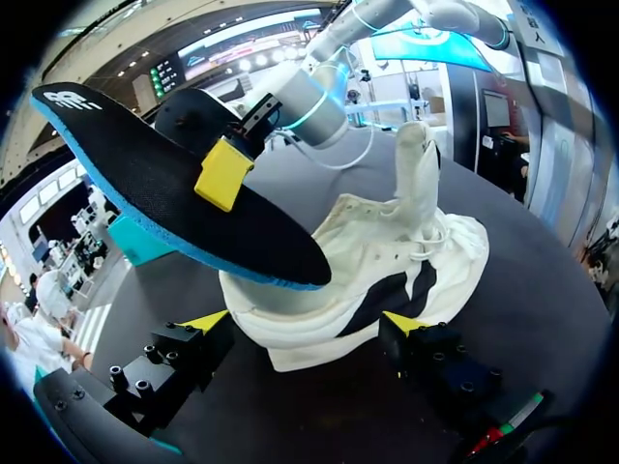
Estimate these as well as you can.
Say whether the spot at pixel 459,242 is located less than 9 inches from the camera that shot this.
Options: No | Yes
Yes
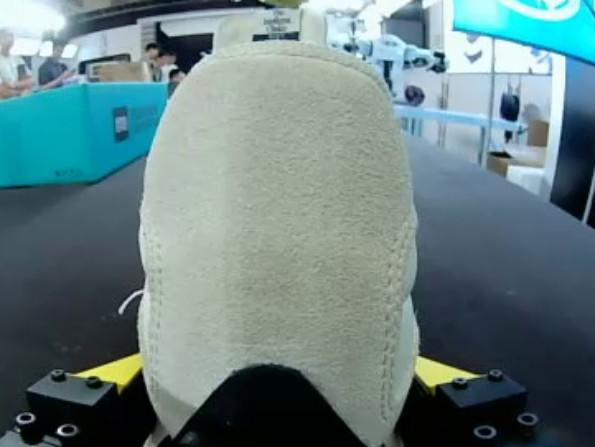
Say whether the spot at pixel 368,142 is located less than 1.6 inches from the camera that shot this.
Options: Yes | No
No
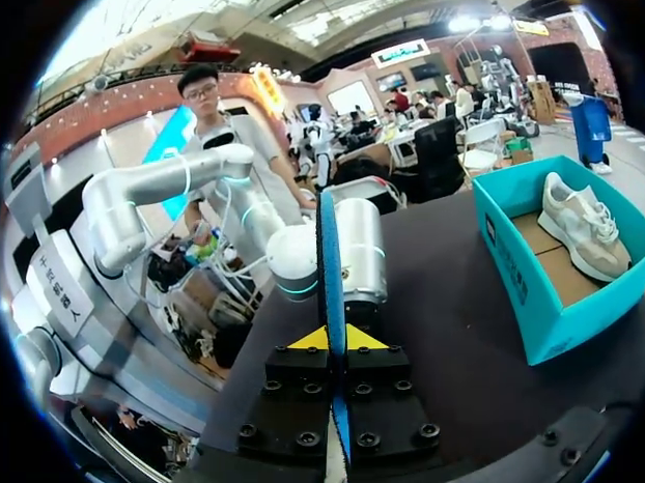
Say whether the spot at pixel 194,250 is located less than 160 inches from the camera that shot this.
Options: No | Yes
Yes
